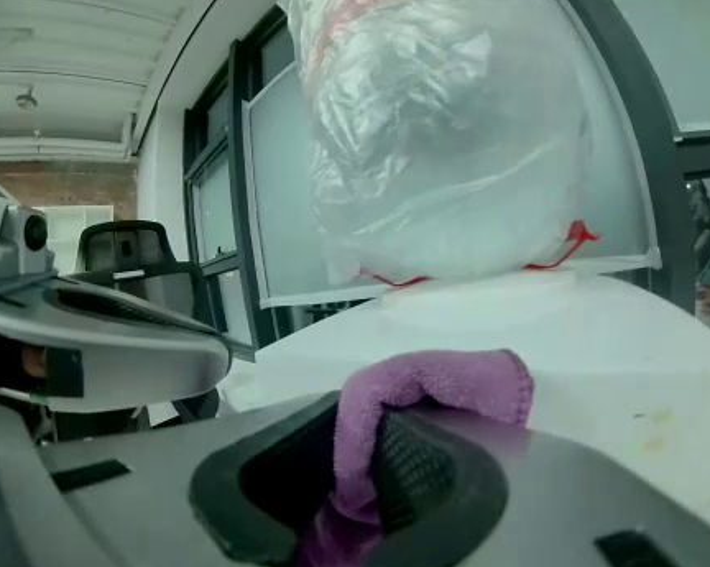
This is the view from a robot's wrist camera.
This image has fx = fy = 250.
<question>How far is pixel (283, 308) from me, looking through this camera (metres)? Tell me briefly.</question>
<answer>Roughly 1.42 metres.</answer>
<question>How far is the cloth @ (423, 373) from me, looking through this camera (metres)? Tell me briefly.</question>
<answer>Roughly 0.08 metres.</answer>
<question>How far is pixel (189, 239) from me, looking through this camera (metres)? Tell me briefly.</question>
<answer>Roughly 1.83 metres.</answer>
<question>How far is pixel (497, 73) from me, looking through this camera (metres)? Tell me briefly.</question>
<answer>Roughly 0.10 metres.</answer>
<question>How far is pixel (265, 161) from me, looking through this camera (metres)? Tell me briefly.</question>
<answer>Roughly 1.22 metres.</answer>
